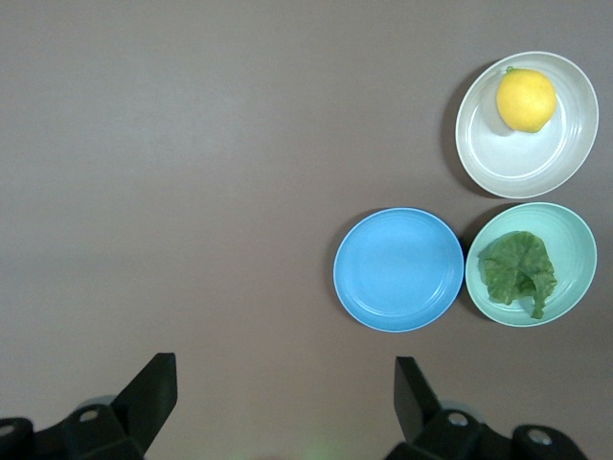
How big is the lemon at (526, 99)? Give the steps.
Real span ≈ 7.8 cm
Opposite edges: (523, 132), (530, 69)
Apparent span = √((530 - 523)² + (132 - 69)²) = 63 px
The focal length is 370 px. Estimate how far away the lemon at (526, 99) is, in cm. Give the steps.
Distance from the camera = focal length · real span / apparent span = 370 · 7.8 / 63 = 45.8 cm
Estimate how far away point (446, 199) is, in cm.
56.2
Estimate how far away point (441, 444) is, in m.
0.092
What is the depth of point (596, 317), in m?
0.600
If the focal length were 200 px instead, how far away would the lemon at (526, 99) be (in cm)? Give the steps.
Distance from the camera = focal length · real span / apparent span = 200 · 7.8 / 63 = 24.8 cm
